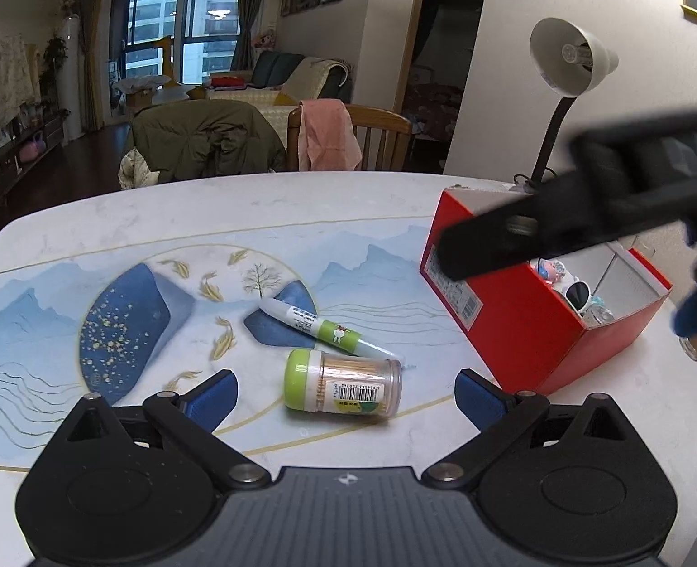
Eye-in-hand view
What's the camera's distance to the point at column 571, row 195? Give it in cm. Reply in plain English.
Its depth is about 6.1 centimeters.
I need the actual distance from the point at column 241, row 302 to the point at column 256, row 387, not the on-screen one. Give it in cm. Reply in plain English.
approx 10.0 centimeters
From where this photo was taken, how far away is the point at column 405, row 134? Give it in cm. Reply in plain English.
I'd say 113.2 centimeters.
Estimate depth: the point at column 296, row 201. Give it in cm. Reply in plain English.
Around 50.1 centimeters.
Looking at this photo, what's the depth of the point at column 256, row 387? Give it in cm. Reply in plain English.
About 25.4 centimeters.
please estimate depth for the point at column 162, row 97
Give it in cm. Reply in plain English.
Around 273.2 centimeters.
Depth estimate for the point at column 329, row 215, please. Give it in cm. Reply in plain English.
The point at column 329, row 215 sits about 48.2 centimeters away.
